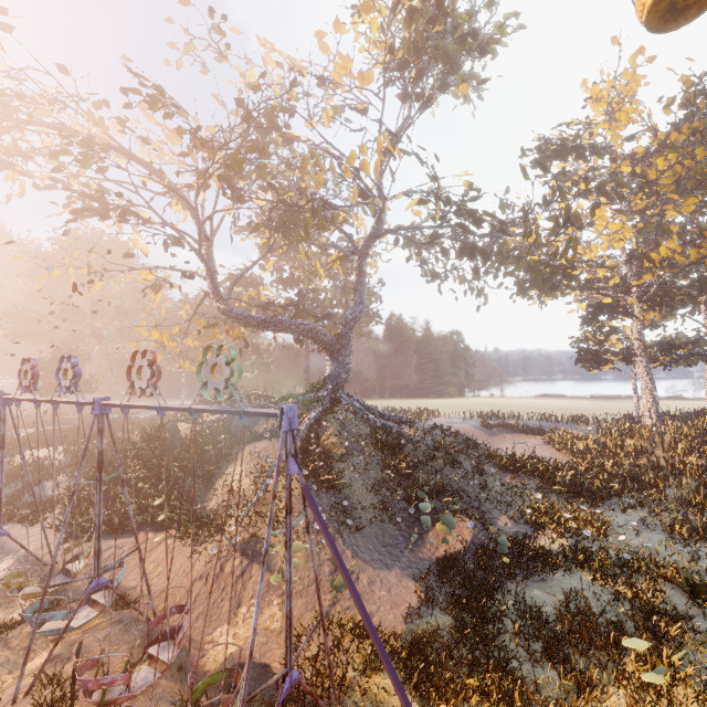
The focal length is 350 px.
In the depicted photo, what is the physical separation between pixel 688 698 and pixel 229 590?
38.0 ft

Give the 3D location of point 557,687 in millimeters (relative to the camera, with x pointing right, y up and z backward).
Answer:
(4259, -6983, -7387)

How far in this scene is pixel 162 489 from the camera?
15648 mm

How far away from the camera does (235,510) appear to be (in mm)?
14805

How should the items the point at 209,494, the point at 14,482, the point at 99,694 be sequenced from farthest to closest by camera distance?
the point at 14,482 → the point at 209,494 → the point at 99,694

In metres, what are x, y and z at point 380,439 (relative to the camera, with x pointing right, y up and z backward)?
(1.44, -4.54, -18.75)

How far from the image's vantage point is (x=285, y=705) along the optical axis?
713 cm

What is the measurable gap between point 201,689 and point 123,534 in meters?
10.8

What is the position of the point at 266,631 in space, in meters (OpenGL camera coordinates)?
(-2.47, -7.91, -10.07)

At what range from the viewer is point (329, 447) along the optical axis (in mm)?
17875

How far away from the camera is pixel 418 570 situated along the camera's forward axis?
42.3 feet

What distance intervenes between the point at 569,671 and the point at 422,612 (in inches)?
156

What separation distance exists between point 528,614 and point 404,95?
27.5 meters

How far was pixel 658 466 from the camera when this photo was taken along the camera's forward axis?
2138 centimetres

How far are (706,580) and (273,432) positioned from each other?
57.5 ft

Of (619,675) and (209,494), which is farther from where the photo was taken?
(209,494)

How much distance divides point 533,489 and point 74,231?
88.9 meters

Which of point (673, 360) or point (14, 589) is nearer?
point (14, 589)

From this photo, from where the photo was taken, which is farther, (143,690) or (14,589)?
(14,589)

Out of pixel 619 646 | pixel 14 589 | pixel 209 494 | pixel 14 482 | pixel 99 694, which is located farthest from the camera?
pixel 14 482

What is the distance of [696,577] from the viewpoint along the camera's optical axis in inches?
413

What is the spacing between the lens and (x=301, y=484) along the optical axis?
21.0 ft

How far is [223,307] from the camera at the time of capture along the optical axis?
22484mm
